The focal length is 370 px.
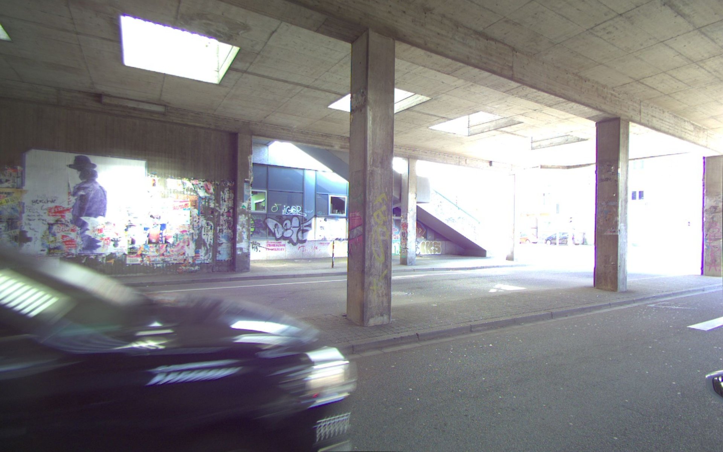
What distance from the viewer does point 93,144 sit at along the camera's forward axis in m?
10.4

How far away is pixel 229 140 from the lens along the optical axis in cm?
1228

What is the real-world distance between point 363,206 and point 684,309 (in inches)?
270

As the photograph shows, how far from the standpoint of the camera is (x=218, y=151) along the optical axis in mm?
12086

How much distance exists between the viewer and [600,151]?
9193 millimetres

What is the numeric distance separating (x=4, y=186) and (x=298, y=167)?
10.0 metres

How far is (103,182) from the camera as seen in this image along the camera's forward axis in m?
10.5

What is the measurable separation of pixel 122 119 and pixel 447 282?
10.3 meters

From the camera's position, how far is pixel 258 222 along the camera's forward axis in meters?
16.3

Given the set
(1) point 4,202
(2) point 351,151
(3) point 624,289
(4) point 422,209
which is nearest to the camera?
(2) point 351,151

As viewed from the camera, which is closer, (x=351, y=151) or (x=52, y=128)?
(x=351, y=151)

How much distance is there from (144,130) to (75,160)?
1.93 meters

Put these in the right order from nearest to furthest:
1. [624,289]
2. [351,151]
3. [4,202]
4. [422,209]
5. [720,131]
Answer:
[351,151]
[624,289]
[4,202]
[720,131]
[422,209]

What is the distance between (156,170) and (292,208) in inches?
261

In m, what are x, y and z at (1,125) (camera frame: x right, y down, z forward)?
(-9.18, -2.51, 9.37)

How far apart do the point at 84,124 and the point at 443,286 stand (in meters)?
10.7

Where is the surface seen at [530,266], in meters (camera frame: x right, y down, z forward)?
(6.92, 1.53, 15.41)

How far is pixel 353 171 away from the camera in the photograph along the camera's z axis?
5.39m

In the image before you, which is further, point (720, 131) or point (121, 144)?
point (720, 131)

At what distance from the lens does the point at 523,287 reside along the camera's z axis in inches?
344

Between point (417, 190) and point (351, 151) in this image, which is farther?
point (417, 190)

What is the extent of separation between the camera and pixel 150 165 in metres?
11.1

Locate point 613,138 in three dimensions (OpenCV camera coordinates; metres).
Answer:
(6.02, -2.09, 8.97)
